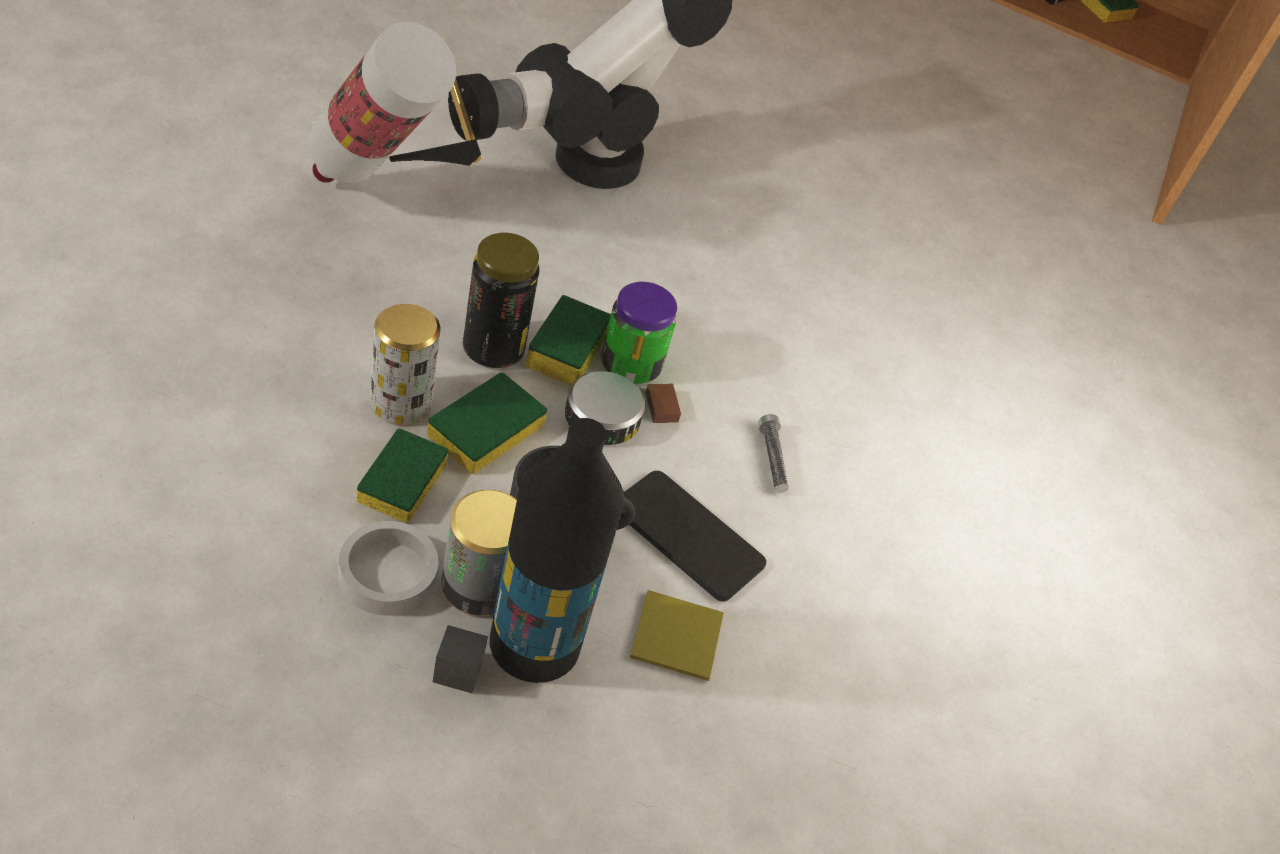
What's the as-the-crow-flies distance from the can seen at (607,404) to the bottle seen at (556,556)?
1.2 feet

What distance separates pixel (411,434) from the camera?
4.6 feet

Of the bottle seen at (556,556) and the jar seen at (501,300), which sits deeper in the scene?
the jar

